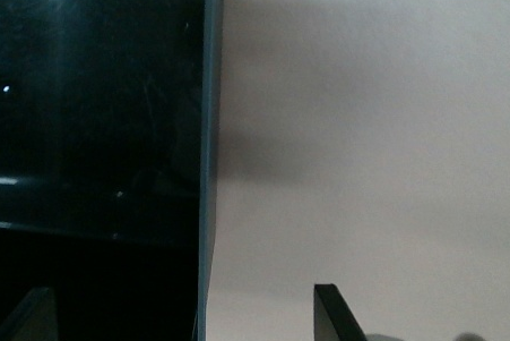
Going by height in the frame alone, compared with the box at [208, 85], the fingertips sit lower.
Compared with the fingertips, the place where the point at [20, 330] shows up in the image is lower.
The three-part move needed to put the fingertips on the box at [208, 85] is 0.009 m right, 0.076 m up and 0.037 m forward.
